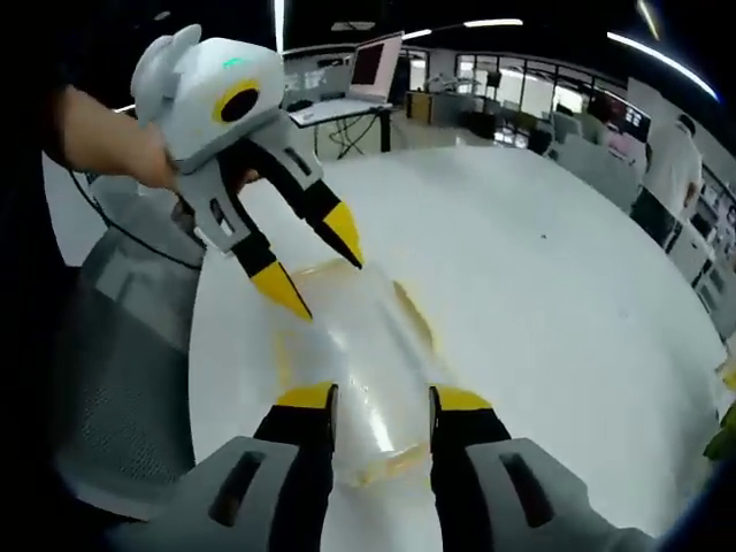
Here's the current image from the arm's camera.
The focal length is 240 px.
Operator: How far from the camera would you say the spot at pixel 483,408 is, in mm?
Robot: approximately 80 millimetres
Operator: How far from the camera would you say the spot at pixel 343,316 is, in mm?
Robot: approximately 272 millimetres
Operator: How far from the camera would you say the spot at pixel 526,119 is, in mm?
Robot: approximately 3392 millimetres
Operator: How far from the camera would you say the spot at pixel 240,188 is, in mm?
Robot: approximately 164 millimetres
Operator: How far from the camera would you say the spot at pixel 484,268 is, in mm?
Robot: approximately 319 millimetres
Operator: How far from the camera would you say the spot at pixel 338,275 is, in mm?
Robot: approximately 316 millimetres
